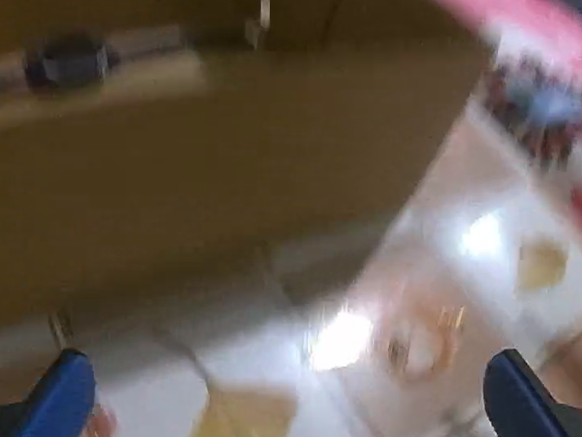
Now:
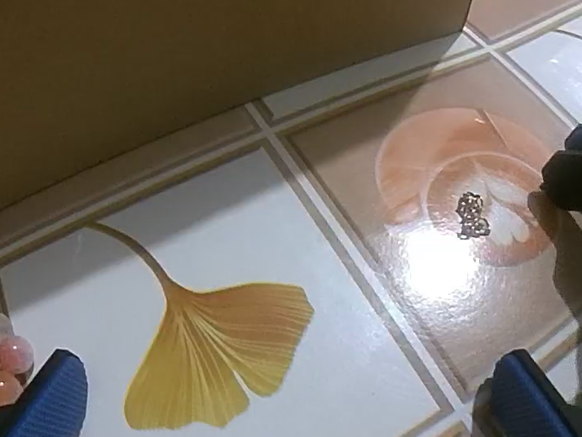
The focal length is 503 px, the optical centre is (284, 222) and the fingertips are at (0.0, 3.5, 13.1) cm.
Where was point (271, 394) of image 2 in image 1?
out of view
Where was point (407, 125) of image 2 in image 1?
[362, 281]
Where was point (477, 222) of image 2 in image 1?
[401, 350]
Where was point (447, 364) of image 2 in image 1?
out of view
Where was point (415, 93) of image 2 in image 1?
[368, 256]
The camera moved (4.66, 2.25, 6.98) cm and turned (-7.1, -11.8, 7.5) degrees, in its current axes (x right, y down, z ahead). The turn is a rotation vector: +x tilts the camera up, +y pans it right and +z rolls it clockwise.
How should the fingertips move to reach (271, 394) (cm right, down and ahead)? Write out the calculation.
Match in image 1: out of view, so can't triangulate
Depth ≈ 11.1 cm
Right of the camera = (x − centre x) × depth ÷ focal length = (271 − 284) × 11.1 ÷ 503 = -0.3 cm
Down from the camera = (y − centre y) × depth ÷ focal length = (394 − 222) × 11.1 ÷ 503 = 3.8 cm
Offset = (right, down, depth) − fingertips = (-0.3, 3.8, 11.1) − (0.0, 3.5, 13.1) = (-0.3, 0.3, -2.0) cm
Would closing now pinch that exact spot? yes
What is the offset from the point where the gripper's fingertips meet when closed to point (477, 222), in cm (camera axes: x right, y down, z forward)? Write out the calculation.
Match in image 1: (401, 350)
Lens distortion: small
With the camera's turn undone = (401, 350) rotated by (7.1, 11.8, -7.5) degrees = (526, 268)
Shift in x = 526 − 477 = 49 px
Pixels from centre = 526 − 284 = 242 px
Depth = (focal length × move right − pixels from centre × move ahead) ÷ shift = (503 × 4.66 − 242 × 6.98) ÷ 49 = (2343.98 − 1689.16) ÷ 49 = 654.82 ÷ 49 = 13.4 cm
Right of the camera ≈ 5.4 cm
Down from the camera ≈ 0.0 cm
Offset = (right, down, depth) − fingertips = (5.4, 0.0, 13.4) − (0.0, 3.5, 13.1) = (5.4, -3.5, 0.3) cm
Would closing now pinch that exact spot? no
